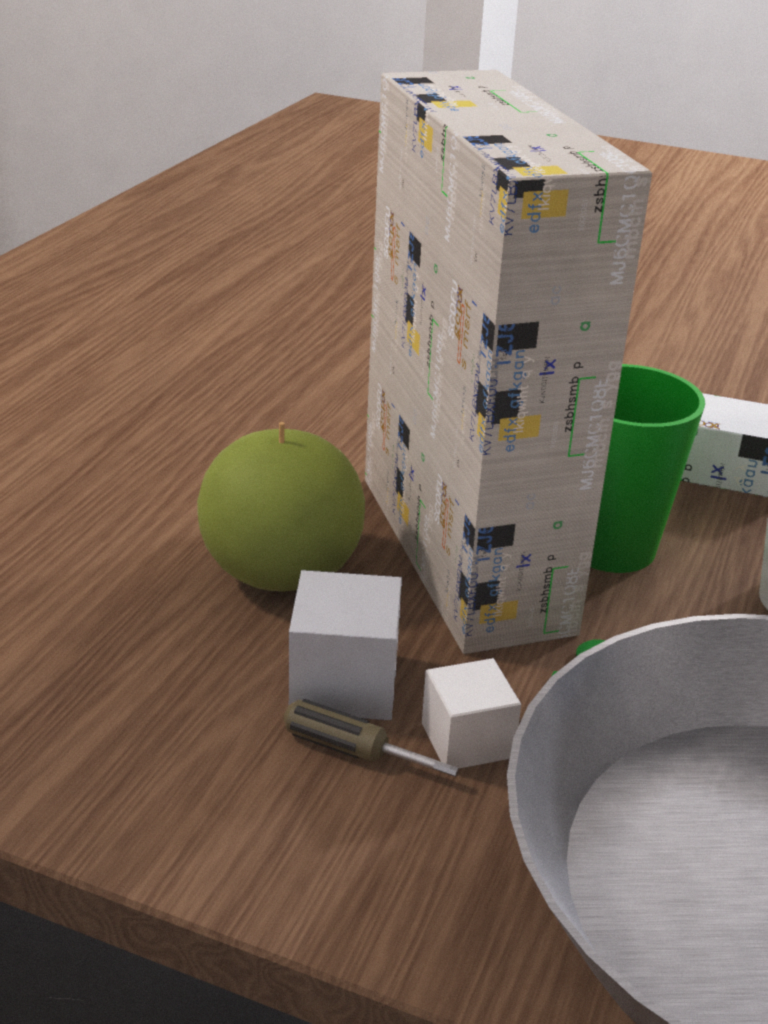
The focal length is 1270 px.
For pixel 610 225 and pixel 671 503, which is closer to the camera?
pixel 610 225

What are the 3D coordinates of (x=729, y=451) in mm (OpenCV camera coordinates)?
(199, -35, 731)

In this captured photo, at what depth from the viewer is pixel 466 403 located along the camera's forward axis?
55.5cm

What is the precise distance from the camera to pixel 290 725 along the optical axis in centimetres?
54.1

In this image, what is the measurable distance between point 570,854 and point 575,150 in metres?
0.281

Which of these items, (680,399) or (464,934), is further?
(680,399)

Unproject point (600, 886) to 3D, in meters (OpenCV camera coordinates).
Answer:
(0.082, 0.142, 0.481)

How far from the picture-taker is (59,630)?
605mm

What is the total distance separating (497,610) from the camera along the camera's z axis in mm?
593

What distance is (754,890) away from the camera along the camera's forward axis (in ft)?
1.583

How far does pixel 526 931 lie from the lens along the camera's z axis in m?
0.466

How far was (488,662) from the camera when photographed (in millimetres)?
549

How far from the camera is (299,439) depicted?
0.617 metres

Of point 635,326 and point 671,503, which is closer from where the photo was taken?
point 671,503

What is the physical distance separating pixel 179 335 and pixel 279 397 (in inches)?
4.61

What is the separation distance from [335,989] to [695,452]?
0.406 metres

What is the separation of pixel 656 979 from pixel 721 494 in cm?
35.5
